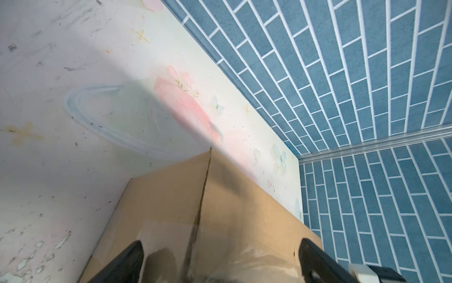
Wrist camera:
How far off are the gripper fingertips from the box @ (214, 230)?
About 0.5 in.
